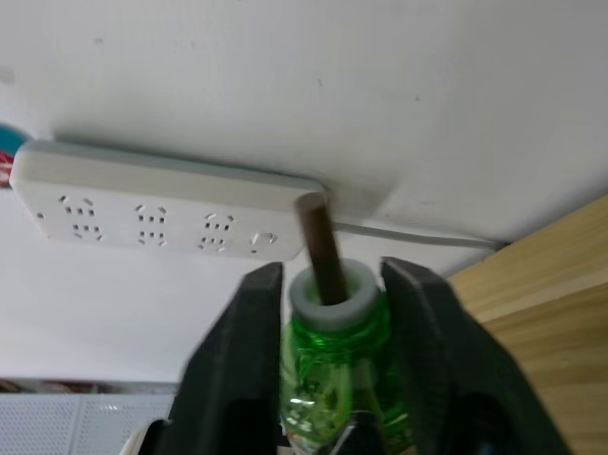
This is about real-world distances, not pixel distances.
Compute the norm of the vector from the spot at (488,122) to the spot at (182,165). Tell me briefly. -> Looks like 17.5 cm.
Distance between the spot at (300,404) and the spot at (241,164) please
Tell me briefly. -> Looks like 17.6 cm.
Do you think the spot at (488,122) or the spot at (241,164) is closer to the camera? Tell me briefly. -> The spot at (488,122) sits closer.
